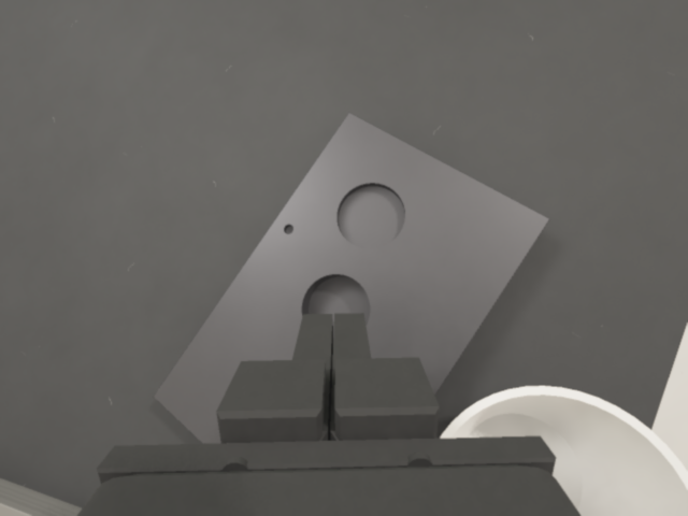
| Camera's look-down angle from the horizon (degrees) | 76 |
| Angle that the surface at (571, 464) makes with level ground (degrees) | 0 |
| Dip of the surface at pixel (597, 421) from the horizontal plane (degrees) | 67 |
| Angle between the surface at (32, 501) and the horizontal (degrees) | 90 |
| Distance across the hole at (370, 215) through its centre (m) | 0.04 |
